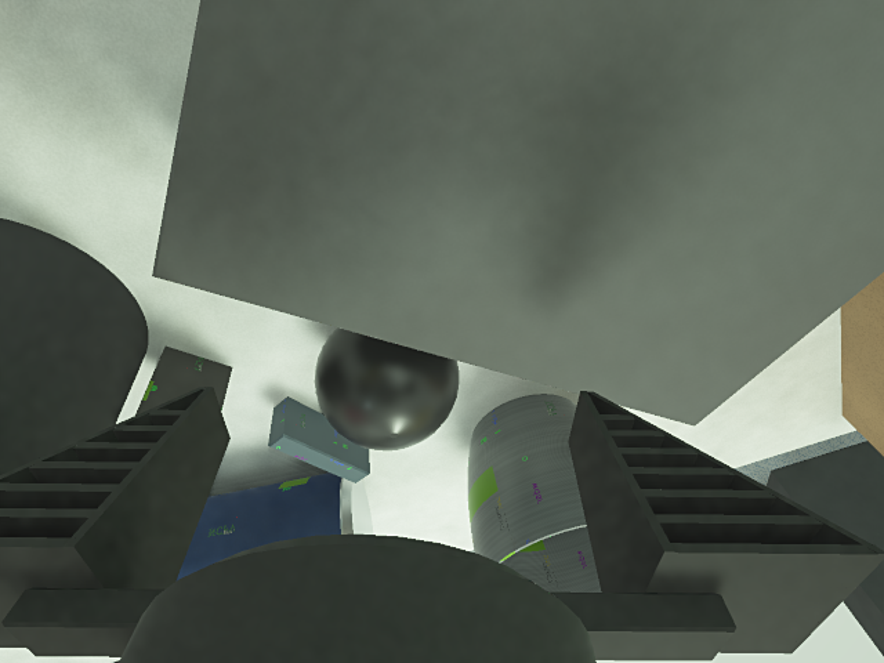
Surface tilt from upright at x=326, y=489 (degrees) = 16
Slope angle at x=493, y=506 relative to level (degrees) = 87
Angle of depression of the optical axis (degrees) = 48
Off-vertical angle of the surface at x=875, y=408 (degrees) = 0
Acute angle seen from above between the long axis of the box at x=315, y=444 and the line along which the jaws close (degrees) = 49
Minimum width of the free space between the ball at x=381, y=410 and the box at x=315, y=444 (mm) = 31
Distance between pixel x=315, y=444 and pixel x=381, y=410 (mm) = 76
